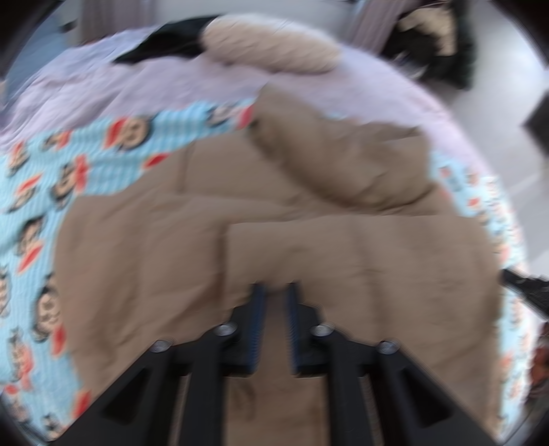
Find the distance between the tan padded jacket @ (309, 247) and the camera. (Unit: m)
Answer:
0.15 m
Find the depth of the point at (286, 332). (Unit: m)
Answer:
0.12 m
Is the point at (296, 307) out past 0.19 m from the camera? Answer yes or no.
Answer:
No
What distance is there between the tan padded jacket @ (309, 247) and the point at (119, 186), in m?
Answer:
0.21 m
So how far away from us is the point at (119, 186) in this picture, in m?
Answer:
0.18 m
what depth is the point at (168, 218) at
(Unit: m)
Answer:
0.13 m
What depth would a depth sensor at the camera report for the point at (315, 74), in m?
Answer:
0.39 m
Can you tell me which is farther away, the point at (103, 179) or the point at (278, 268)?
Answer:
The point at (103, 179)
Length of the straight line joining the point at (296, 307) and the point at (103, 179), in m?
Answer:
0.25 m
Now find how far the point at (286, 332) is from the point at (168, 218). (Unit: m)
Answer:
0.11 m
